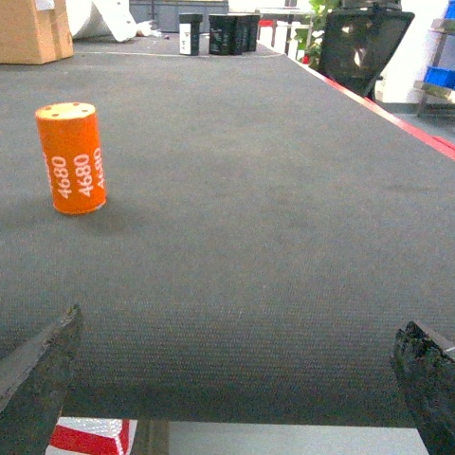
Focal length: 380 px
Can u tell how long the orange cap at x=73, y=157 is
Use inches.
The longest side of the orange cap at x=73, y=157 is approximately 3.6 inches.
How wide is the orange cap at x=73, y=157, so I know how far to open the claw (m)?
The width of the orange cap at x=73, y=157 is 0.045 metres.
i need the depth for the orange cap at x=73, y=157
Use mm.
Looking through the camera, the orange cap at x=73, y=157 is about 298 millimetres away.
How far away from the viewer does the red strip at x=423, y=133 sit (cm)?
The camera sees the red strip at x=423, y=133 at a depth of 55.6 centimetres.
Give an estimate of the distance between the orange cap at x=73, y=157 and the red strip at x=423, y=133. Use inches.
Taking depth into account, the orange cap at x=73, y=157 and the red strip at x=423, y=133 are 20.2 inches apart.
